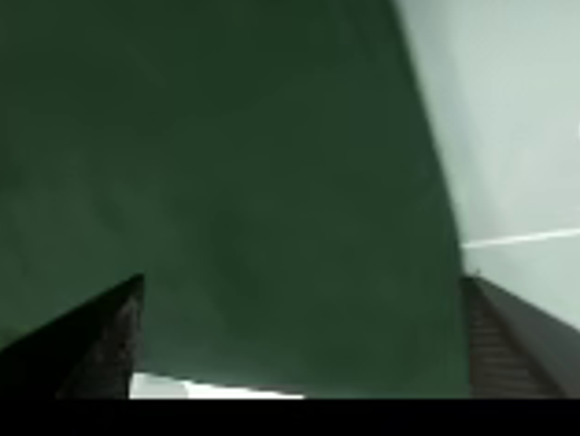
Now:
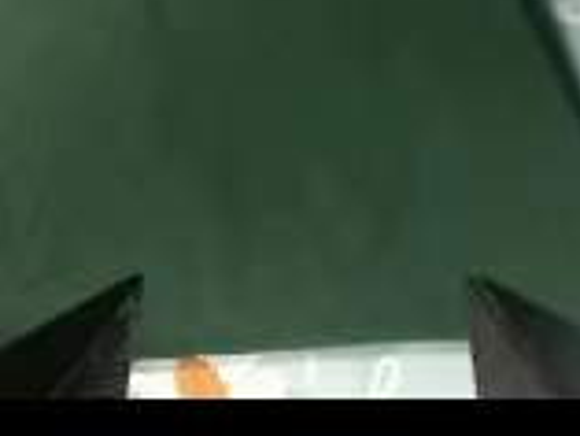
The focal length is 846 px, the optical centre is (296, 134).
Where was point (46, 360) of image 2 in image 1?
on the gripper
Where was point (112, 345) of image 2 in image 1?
on the gripper
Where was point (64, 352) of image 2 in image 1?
on the gripper
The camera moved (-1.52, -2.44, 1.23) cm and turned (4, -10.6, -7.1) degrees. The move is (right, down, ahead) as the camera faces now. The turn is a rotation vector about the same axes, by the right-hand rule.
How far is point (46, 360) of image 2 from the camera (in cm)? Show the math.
Same point in image 1: it moves with the camera, so can't triangulate
Depth ~ 14.4 cm
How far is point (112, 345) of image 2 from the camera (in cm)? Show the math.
Same point in image 1: it moves with the camera, so can't triangulate
Depth ~ 17.1 cm
